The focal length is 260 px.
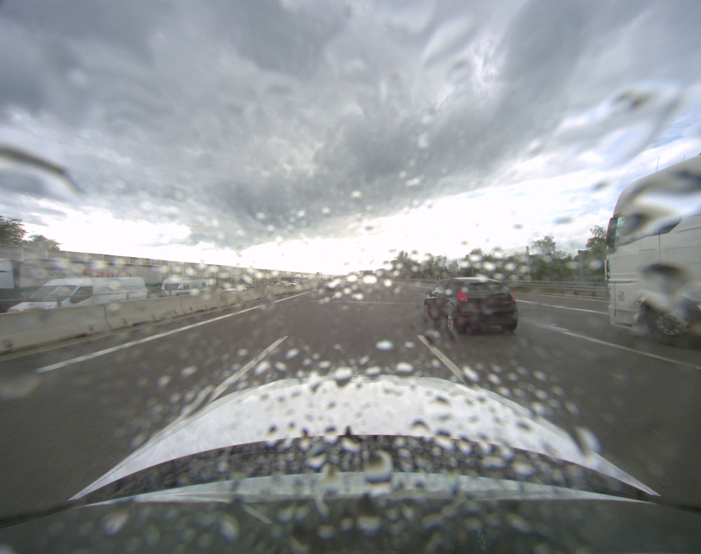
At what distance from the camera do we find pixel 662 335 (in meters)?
5.41

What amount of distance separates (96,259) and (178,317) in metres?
35.5

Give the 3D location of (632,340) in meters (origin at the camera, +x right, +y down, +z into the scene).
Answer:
(6.15, 1.42, 5.82)

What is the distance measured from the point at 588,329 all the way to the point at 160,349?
10682mm

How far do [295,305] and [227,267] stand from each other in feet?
202

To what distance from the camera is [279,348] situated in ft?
19.0

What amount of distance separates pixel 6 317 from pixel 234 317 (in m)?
5.74

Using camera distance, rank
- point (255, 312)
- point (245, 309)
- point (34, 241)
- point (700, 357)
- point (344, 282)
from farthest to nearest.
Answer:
point (344, 282), point (34, 241), point (245, 309), point (255, 312), point (700, 357)

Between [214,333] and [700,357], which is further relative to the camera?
[214,333]

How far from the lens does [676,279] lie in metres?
5.15

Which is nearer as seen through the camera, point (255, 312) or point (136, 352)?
point (136, 352)

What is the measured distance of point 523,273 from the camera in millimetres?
46580

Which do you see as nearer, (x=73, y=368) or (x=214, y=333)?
(x=73, y=368)

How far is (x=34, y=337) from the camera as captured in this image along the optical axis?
5904mm

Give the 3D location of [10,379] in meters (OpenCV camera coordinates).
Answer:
(-5.52, 1.65, 4.20)

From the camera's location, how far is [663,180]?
17.5 feet

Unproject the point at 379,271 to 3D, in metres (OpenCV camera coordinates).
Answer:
(7.00, -1.14, 76.04)

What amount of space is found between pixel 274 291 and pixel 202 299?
10676 mm

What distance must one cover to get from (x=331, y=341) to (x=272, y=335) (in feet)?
6.23

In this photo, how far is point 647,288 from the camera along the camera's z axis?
563cm

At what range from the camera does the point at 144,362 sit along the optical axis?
4982 millimetres

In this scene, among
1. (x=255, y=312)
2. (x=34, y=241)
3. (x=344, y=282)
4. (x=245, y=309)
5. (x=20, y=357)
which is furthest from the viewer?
(x=344, y=282)

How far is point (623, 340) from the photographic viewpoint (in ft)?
19.0
